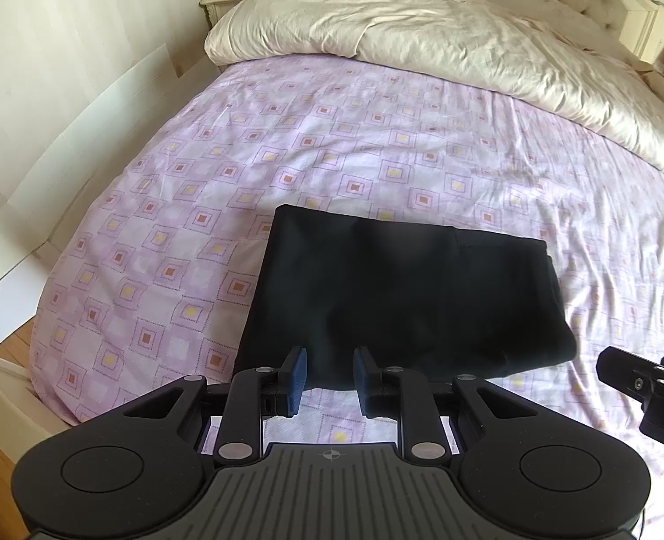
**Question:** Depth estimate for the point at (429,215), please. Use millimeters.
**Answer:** Maybe 378 millimetres.

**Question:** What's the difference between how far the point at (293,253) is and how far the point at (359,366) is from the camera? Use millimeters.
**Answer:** Estimated 200 millimetres.

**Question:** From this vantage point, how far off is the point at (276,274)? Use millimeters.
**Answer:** That's 304 millimetres.

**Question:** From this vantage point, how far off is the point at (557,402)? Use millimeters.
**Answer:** I'd say 272 millimetres.

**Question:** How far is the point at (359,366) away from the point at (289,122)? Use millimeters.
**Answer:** I'd say 455 millimetres.

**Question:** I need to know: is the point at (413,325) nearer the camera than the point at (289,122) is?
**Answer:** yes

